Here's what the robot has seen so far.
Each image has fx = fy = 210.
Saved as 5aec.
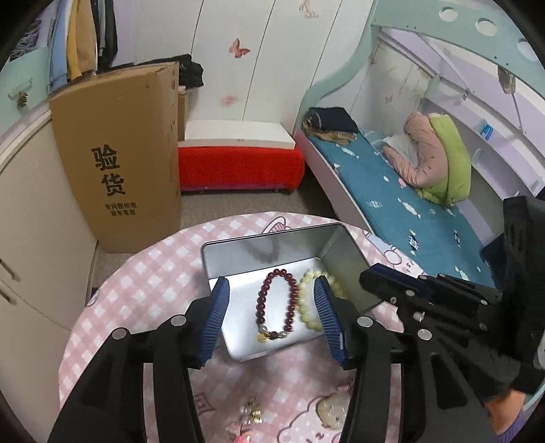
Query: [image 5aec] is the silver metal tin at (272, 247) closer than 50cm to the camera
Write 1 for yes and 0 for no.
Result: 1
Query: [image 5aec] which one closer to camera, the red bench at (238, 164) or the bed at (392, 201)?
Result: the bed
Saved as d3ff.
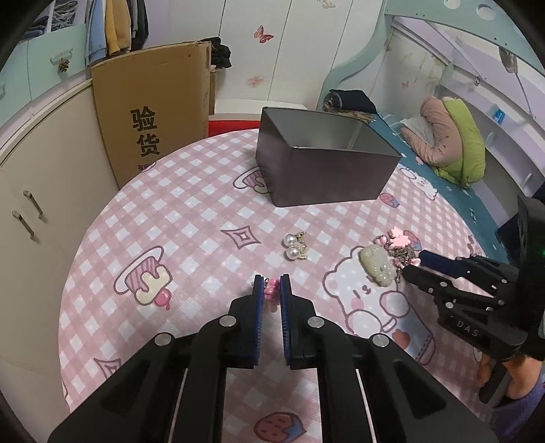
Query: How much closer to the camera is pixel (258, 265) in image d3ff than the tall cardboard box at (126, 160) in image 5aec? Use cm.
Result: 40.6cm
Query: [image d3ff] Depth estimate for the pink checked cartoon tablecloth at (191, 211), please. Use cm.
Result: around 18.8cm
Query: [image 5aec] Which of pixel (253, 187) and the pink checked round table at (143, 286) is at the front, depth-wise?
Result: the pink checked round table at (143, 286)
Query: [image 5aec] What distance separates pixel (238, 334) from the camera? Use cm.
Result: around 18.3cm
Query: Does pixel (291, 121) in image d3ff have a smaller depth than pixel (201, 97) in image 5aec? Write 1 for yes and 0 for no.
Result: 1
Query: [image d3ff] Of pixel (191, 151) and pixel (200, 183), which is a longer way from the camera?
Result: pixel (191, 151)
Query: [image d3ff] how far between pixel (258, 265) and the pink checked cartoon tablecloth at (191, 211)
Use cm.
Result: around 8.2cm
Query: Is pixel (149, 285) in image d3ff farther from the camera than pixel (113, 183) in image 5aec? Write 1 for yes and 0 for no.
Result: 0
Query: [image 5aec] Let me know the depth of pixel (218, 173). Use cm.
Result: around 115.8cm
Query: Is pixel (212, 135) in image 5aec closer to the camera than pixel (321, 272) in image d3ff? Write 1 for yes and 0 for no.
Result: 0
